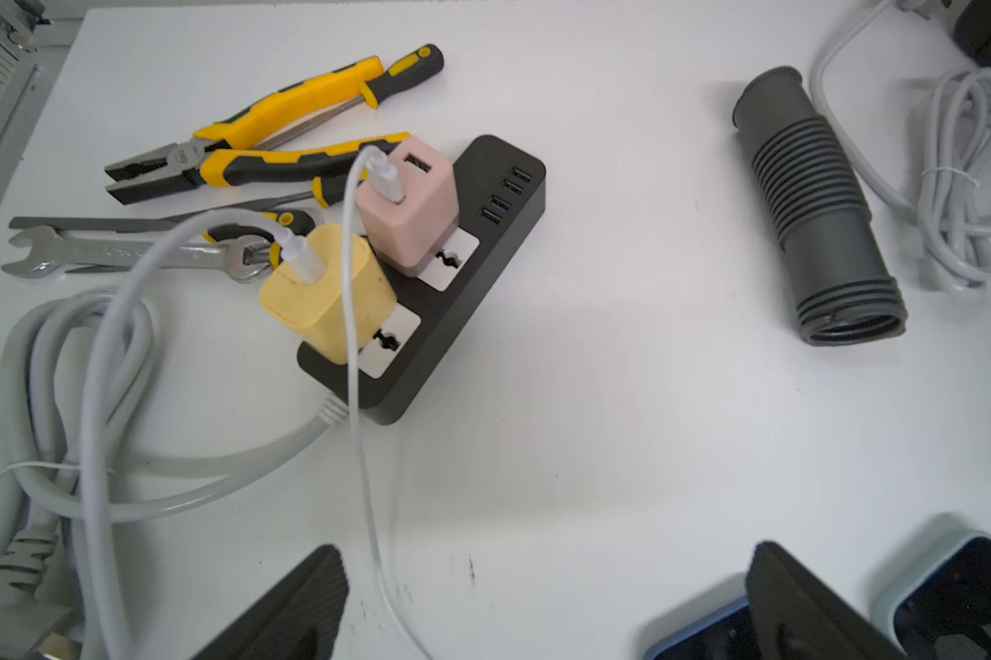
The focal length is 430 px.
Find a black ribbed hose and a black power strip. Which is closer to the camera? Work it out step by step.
Black ribbed hose: at (847, 295), depth ≈ 21.6 cm
Black power strip: at (498, 172), depth ≈ 24.4 cm
Compare the depths: 21.6 < 24.4
Closer: black ribbed hose
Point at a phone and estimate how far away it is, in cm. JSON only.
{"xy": [967, 616], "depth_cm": 18.7}
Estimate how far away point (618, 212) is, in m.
0.276
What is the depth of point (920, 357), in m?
0.245
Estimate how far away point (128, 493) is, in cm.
20.2
